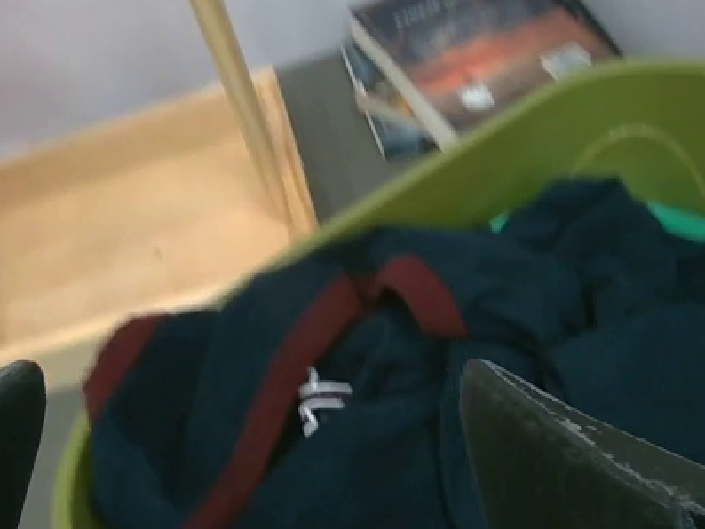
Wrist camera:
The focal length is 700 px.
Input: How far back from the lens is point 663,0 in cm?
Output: Around 52 cm.
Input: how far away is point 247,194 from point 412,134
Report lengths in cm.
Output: They're about 15 cm apart.
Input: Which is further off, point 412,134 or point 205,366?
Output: I think point 412,134.
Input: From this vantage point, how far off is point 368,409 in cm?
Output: It's roughly 29 cm from the lens.
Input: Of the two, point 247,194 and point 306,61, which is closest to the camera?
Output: It looks like point 247,194 is nearer.
